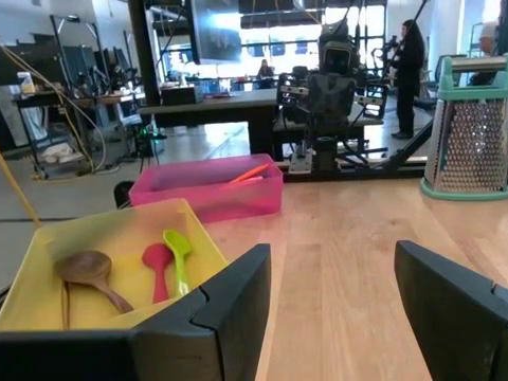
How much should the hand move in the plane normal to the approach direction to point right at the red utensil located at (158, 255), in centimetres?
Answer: 20.5 cm to the left; 18.5 cm down
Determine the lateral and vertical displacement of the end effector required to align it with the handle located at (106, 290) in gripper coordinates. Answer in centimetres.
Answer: 23.3 cm to the left; 18.4 cm down
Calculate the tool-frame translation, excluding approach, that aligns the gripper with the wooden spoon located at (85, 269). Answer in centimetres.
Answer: 27.9 cm to the left; 17.9 cm down
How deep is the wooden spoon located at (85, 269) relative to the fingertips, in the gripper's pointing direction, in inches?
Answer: 10.7 in
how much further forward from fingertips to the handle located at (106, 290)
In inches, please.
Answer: 9.2 in
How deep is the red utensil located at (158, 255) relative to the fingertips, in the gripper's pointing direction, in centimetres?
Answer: 31.8 cm
